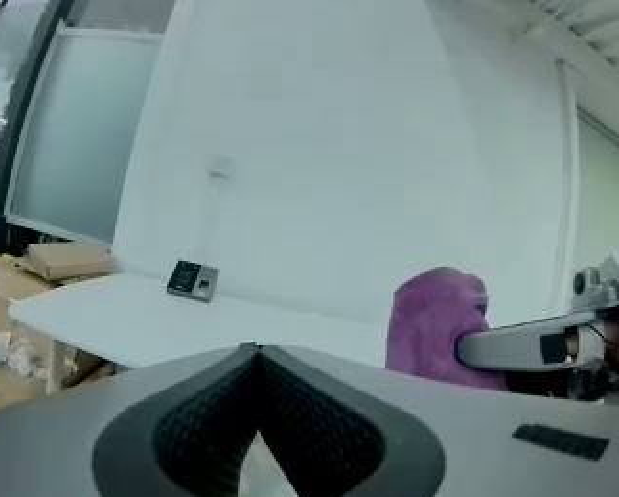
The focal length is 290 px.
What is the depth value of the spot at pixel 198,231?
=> ~108.2 centimeters
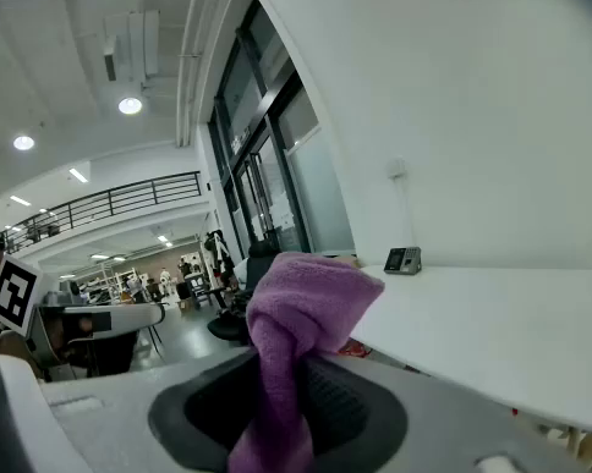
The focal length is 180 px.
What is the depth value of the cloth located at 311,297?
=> ~9.5 centimeters
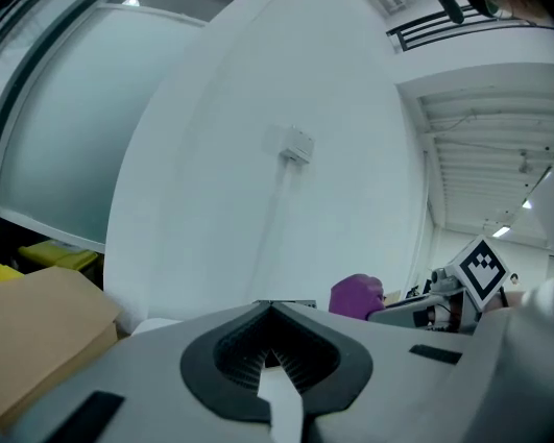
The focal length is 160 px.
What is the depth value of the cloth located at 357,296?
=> ~19.7 centimeters
